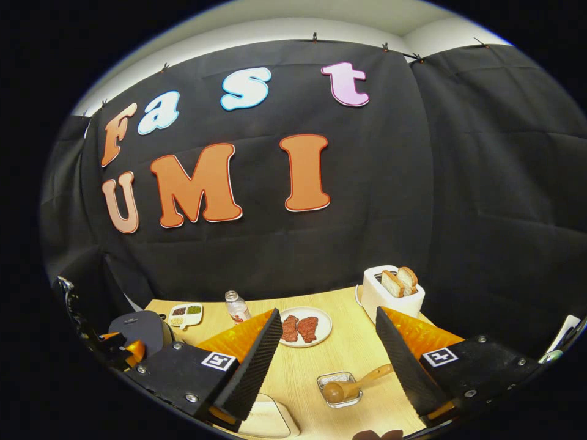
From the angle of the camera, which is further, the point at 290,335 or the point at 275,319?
the point at 290,335

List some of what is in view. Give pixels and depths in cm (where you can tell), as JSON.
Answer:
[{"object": "bottle", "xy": [235, 307], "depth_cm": 47.2}, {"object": "plate", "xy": [323, 327], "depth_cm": 50.1}, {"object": "bare worktop", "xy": [354, 341], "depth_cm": 42.1}, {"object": "chopstick holder", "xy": [339, 388]}, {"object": "toaster", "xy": [391, 293], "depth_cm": 42.9}]

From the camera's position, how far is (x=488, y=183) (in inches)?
16.06

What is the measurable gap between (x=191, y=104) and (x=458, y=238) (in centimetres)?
120.5

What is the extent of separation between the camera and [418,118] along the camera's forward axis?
61.0 centimetres

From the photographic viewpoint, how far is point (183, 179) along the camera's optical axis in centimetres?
60.6

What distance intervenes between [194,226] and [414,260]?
3.138 ft

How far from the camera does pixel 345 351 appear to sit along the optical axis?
1.289 ft

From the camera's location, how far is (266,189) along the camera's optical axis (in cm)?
65.3

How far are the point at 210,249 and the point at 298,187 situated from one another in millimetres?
419

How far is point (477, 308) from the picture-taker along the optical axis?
0.427 meters

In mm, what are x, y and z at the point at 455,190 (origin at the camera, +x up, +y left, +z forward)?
(141, -626, 562)

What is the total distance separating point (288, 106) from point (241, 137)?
207 millimetres

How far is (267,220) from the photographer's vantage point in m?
0.680

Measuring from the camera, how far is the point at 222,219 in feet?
2.173

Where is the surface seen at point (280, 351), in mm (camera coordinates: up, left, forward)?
(-412, 53, 431)

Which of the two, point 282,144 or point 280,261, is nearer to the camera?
point 282,144

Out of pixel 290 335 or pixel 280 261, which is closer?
pixel 290 335
